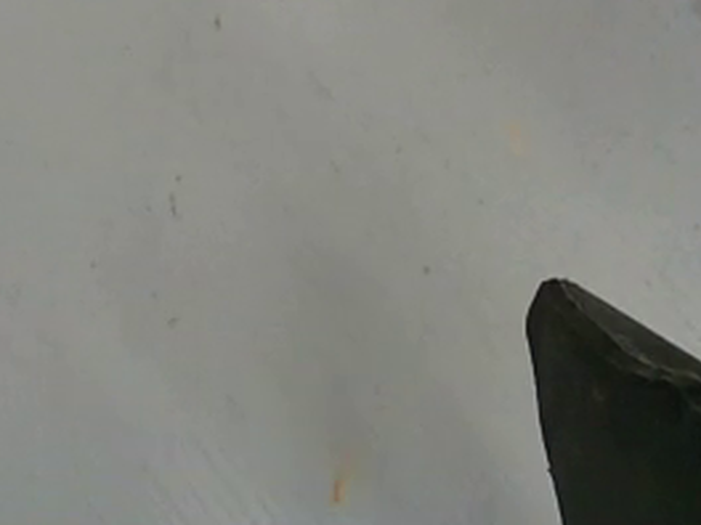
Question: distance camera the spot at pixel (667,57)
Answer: 28.6 cm.

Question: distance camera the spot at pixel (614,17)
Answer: 29.0 cm.

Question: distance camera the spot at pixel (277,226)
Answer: 29.3 cm.

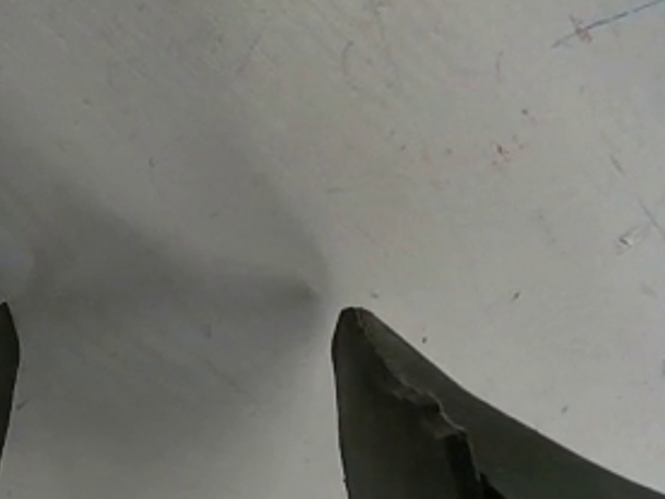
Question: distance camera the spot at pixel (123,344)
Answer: 15.2 cm.

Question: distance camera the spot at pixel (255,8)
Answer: 13.0 cm.

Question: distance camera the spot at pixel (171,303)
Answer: 15.0 cm.

